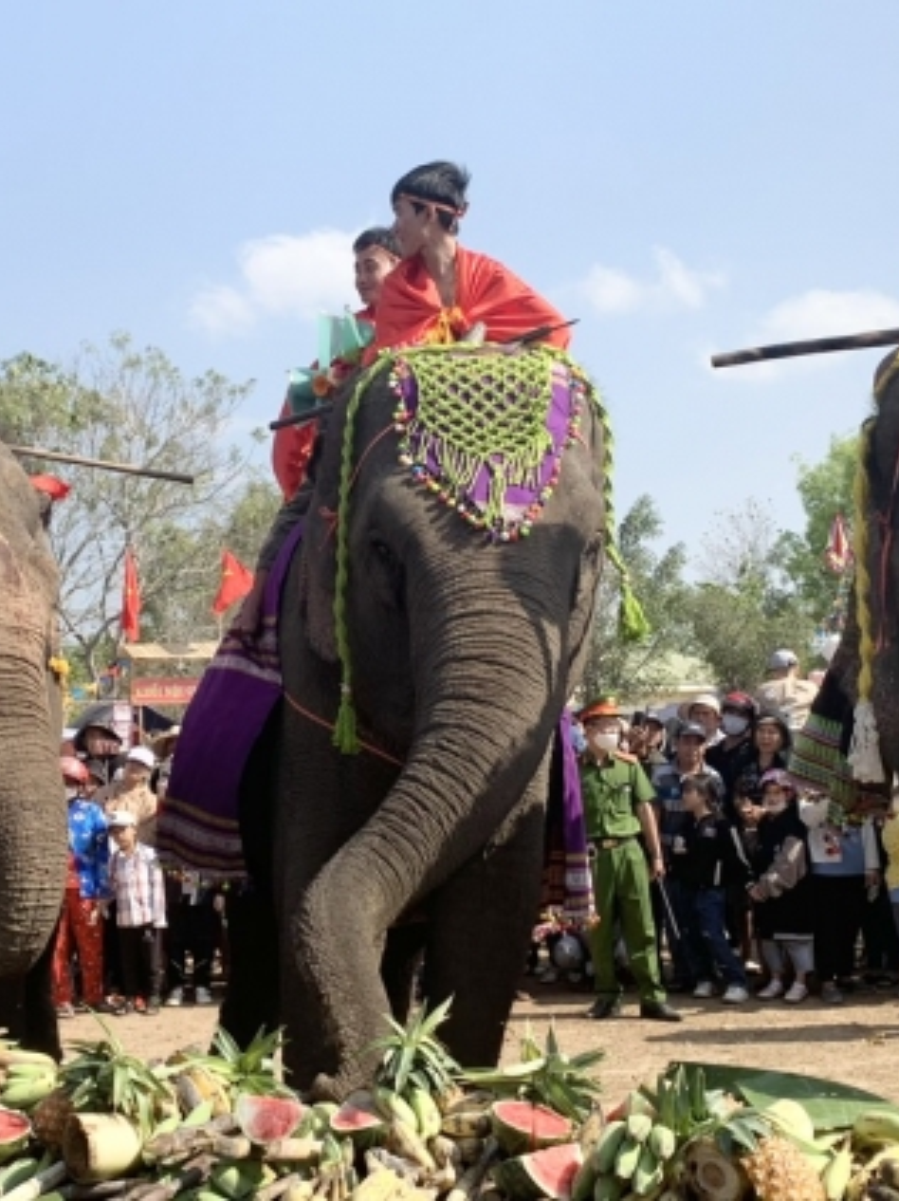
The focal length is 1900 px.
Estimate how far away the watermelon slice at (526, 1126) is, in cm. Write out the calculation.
Opposite edges: (491, 1126), (574, 1126)
Real span ≈ 14.1 cm
Span in pixels = 574 - 491 = 83 px
Distance = focal length · real span / span in pixels = 1900 · 14.1 / 83 = 322.8 cm
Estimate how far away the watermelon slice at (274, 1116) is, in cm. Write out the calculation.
Opposite edges: (234, 1114), (304, 1114)
Real span ≈ 12.2 cm
Span in pixels = 304 - 234 = 70 px
Distance = focal length · real span / span in pixels = 1900 · 12.2 / 70 = 331.1 cm
